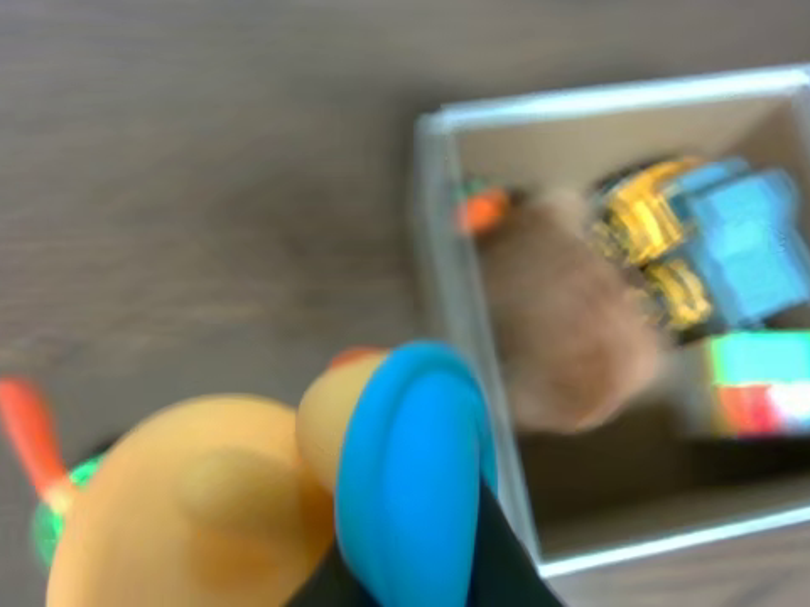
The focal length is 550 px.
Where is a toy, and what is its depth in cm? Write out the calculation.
Pixel: (768, 393)
Edges: (759, 331), (765, 435)
Span in pixels = √((765 − 759)² + (435 − 331)²) = 104 px
Actual span ≈ 5.0 cm
Distance from the camera = focal length × actual span ÷ span in pixels = 550 × 5.0 ÷ 104 = 26.4 cm
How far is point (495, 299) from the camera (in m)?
0.24
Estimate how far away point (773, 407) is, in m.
0.26
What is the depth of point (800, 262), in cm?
26.2
